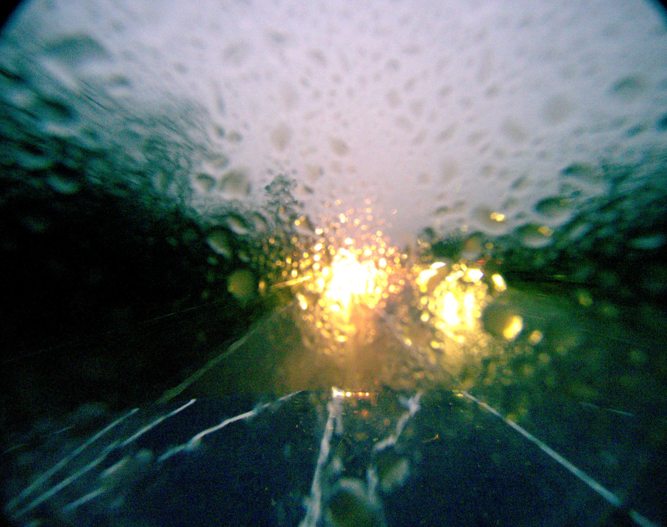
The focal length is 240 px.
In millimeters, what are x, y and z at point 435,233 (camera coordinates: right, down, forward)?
(1206, -358, 2884)

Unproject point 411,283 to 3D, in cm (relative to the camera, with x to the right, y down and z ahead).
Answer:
(629, 164, 1968)

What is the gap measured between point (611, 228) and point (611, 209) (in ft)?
21.4

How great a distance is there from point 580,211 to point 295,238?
57.9 m

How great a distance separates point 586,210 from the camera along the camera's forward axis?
40.9 metres

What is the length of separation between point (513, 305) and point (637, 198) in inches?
1354

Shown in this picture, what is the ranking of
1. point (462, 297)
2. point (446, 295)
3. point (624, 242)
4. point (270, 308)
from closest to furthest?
point (270, 308) < point (462, 297) < point (446, 295) < point (624, 242)

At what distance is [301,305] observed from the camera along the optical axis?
34.7ft

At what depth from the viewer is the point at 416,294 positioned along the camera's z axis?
43.1 ft

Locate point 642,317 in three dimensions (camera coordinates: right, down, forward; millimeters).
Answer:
(8598, 1515, 6577)

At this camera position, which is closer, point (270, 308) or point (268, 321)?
point (268, 321)

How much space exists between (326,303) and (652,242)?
39.2 m

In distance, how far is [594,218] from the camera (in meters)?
39.3

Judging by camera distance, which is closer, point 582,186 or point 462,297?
point 462,297

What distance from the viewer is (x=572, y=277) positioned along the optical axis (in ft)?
36.6

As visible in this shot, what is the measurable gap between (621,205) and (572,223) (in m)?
10.2

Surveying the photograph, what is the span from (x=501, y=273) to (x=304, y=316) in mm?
13566

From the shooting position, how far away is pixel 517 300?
10292 mm

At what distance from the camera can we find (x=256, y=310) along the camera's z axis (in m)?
9.33

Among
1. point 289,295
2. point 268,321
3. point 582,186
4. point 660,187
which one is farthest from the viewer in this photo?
point 582,186

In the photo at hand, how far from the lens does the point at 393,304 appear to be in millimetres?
9899

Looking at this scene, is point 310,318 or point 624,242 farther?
point 624,242

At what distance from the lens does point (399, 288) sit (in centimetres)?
1658
